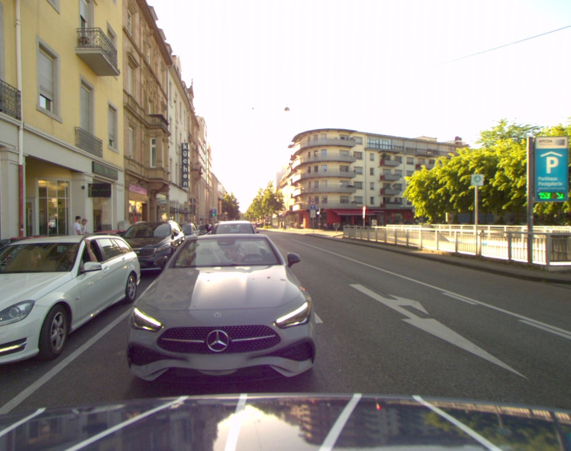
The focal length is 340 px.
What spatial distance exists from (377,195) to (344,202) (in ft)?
31.4

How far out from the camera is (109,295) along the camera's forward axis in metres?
5.30

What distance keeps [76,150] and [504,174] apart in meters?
28.5

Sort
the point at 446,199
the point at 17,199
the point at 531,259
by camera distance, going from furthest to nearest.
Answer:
the point at 446,199 → the point at 531,259 → the point at 17,199

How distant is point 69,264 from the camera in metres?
5.05

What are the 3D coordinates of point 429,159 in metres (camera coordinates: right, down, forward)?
(29.68, -14.03, 75.97)

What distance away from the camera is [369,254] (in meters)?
17.4

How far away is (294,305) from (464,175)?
106ft

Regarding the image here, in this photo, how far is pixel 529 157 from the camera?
1138 cm

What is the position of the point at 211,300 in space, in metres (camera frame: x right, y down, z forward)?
(-0.77, 0.76, 3.30)

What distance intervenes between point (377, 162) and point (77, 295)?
224 feet

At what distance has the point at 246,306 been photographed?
10.6ft

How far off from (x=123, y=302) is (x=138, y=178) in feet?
52.4

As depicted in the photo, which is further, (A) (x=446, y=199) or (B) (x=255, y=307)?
(A) (x=446, y=199)

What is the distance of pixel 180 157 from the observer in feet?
116

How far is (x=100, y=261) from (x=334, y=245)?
1858cm

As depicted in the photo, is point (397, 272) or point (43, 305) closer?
point (43, 305)

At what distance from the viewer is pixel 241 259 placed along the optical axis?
6.13 m

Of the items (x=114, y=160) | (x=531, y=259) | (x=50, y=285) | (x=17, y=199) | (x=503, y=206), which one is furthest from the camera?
(x=503, y=206)

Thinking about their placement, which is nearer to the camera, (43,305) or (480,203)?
(43,305)

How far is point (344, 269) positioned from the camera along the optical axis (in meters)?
11.7

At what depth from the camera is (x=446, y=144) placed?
78286 mm

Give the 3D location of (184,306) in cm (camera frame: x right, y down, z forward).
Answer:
(-101, 79, 317)
